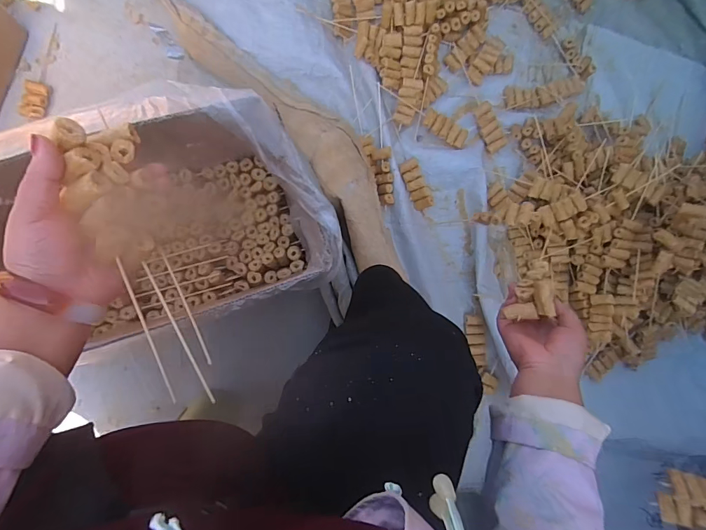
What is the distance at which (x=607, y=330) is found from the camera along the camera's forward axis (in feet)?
2.361

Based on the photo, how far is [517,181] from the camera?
30.28 inches

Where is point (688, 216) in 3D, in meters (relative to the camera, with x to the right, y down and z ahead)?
(0.556, -0.080, 0.653)

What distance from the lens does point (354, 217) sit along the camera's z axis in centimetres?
61.0

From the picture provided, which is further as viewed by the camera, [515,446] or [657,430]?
[657,430]

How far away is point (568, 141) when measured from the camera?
2.402ft

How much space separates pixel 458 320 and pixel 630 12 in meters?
0.773

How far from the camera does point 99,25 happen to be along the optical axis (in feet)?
2.392

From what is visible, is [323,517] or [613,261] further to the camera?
[613,261]

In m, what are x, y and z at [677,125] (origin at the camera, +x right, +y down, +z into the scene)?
(0.719, -0.310, 0.872)

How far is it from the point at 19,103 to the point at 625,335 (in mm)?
1160

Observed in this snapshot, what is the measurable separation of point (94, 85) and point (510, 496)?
0.889 metres

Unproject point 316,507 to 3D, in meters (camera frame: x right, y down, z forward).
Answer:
(-0.026, 0.175, 0.285)

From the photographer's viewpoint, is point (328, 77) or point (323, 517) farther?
point (328, 77)

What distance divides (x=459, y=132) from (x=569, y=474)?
2.011 feet

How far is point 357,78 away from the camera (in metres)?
0.757

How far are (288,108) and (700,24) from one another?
950mm

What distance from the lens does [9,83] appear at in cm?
69.2

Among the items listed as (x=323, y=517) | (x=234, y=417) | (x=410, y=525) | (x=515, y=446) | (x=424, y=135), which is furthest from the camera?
(x=424, y=135)

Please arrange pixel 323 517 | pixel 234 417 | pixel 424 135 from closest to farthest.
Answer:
pixel 323 517, pixel 234 417, pixel 424 135

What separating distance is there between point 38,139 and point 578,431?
50.5 cm

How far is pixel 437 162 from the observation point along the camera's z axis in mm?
768

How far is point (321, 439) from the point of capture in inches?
14.53
